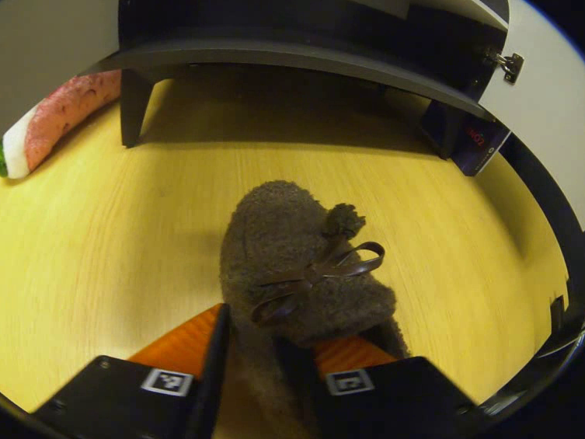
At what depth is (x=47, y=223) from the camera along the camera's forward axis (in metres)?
0.125

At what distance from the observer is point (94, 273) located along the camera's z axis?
0.120 m

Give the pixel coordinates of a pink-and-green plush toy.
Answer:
[51, 122]

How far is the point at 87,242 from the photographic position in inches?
5.11

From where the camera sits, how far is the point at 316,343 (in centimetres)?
9.0

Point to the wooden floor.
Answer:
(73,251)

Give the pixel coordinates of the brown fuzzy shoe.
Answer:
(299, 266)

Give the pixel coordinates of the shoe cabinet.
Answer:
(308,56)
